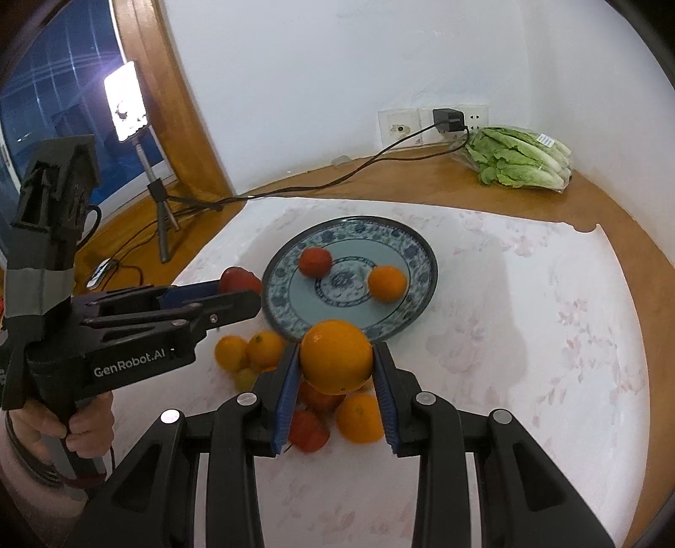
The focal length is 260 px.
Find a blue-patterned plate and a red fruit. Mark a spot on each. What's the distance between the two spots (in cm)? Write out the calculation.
Blue-patterned plate: pixel (296, 301), depth ≈ 25.3 cm
Red fruit: pixel (315, 263), depth ≈ 25.0 cm
Offset across the image ≈ 4.2 cm
Depth offset = 25.3 − 25.0 = 0.3 cm
Distance = √(offset across the image² + depth offset²) = √(4.2² + 0.3²) = 4.2 cm
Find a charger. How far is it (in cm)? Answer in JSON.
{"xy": [448, 120], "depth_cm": 37.6}
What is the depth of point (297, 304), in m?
0.250
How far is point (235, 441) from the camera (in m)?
0.057
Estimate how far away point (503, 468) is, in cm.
4.4
